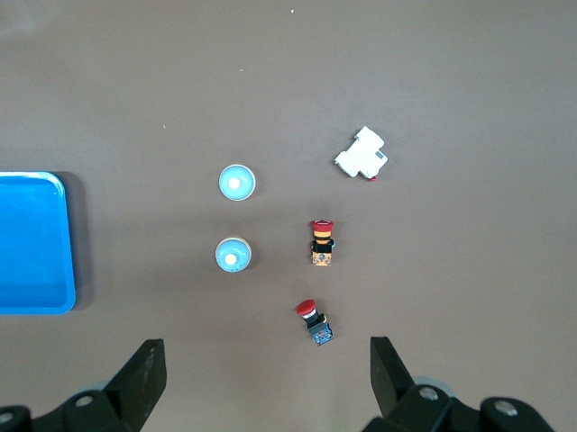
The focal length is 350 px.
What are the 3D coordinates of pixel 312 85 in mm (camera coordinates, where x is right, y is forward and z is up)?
(38, 597, 226)

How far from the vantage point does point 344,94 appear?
0.60m

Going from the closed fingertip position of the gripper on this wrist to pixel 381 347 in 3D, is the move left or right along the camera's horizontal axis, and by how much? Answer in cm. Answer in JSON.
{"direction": "right", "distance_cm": 4.7}

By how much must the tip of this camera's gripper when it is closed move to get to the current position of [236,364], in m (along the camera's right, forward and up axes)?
(-0.094, 0.514, -0.227)

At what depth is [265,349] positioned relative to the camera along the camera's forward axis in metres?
0.67

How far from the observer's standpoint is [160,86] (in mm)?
605

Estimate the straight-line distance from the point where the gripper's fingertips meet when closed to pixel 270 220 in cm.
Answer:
47.5

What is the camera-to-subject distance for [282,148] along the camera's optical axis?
24.22 inches

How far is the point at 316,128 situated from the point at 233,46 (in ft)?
0.65

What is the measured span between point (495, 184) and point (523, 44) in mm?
236

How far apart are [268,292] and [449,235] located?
1.138 ft

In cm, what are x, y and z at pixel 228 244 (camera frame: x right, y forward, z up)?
(-10.9, 61.4, -4.7)

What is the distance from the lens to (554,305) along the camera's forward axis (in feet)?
2.10

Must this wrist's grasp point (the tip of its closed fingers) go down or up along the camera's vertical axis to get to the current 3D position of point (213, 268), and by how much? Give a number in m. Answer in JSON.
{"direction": "down", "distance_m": 0.036}

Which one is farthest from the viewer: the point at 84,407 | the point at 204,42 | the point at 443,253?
the point at 443,253

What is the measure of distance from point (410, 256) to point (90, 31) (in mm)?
688

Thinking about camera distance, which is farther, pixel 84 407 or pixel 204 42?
pixel 204 42

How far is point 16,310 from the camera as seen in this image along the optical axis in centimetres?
64.6

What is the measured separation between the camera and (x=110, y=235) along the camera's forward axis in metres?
0.65

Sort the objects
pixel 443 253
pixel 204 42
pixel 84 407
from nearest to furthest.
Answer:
pixel 84 407 → pixel 204 42 → pixel 443 253

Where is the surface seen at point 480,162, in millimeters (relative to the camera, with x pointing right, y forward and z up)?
(332, 606, 96)

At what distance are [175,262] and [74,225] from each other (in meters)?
0.20

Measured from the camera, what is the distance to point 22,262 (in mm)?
653

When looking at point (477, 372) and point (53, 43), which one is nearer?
point (53, 43)

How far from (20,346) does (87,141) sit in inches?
17.10

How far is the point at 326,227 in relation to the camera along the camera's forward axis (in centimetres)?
60.3

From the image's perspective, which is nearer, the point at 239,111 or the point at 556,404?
the point at 239,111
